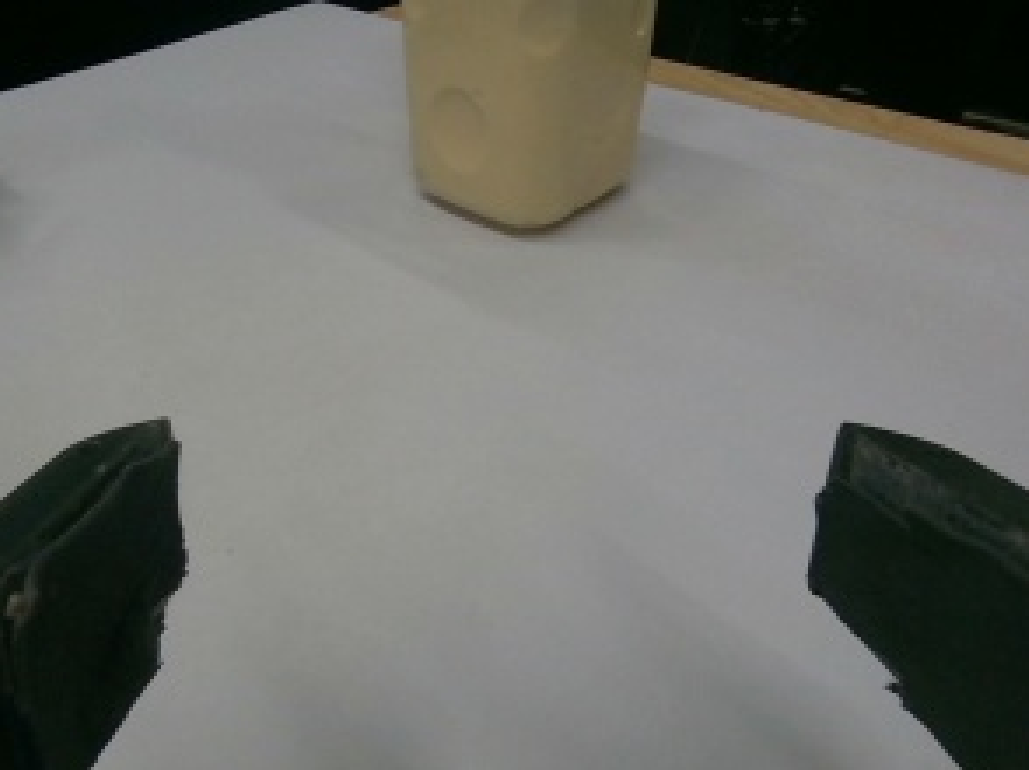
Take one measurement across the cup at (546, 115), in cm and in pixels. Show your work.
Real size ≈ 9.6 cm
Opposite edges: (411, 115), (638, 115)
Size in the image = 638 - 411 = 227 px
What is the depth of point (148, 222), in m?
0.355
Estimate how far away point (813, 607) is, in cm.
18.4
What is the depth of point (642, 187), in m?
0.353
